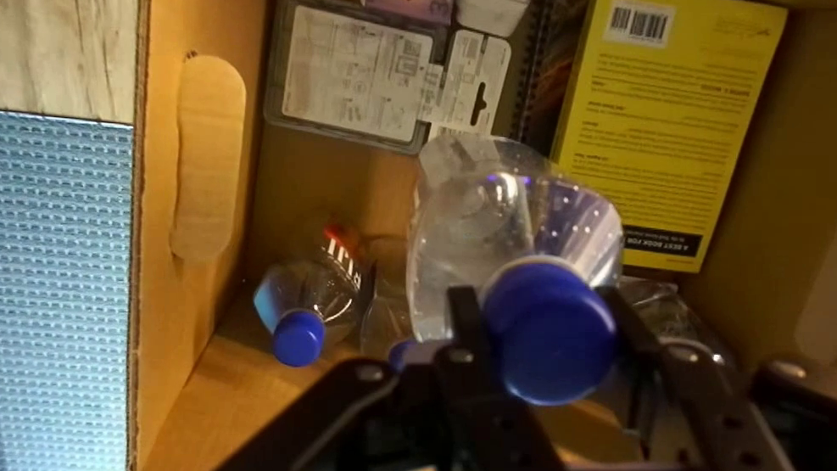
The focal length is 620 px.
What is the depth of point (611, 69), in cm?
45.5
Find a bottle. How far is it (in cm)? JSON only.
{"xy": [307, 293], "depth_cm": 41.8}
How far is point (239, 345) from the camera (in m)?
0.467
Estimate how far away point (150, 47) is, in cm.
24.3
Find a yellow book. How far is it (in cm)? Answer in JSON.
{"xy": [677, 48], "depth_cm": 45.1}
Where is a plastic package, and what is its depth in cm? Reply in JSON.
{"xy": [352, 55], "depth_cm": 45.8}
